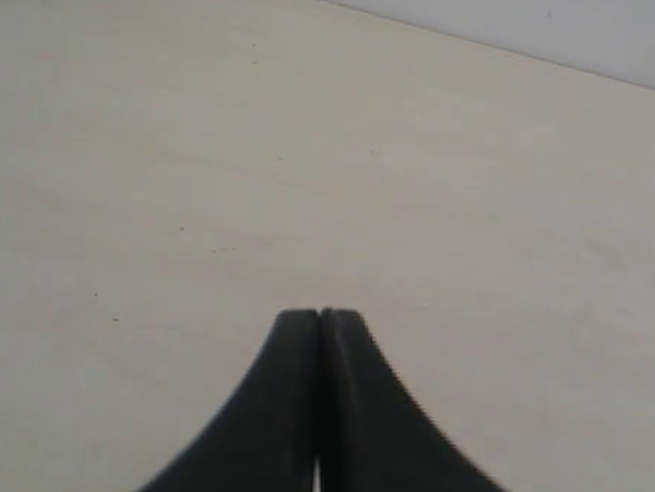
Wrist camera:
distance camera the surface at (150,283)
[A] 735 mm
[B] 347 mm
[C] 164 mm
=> B
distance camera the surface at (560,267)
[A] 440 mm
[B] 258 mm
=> A
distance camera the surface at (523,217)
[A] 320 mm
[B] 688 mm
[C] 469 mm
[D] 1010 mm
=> C
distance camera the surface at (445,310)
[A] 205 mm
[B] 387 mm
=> B
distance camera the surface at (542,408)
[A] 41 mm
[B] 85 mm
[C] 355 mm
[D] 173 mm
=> C
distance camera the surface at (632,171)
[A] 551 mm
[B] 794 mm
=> A
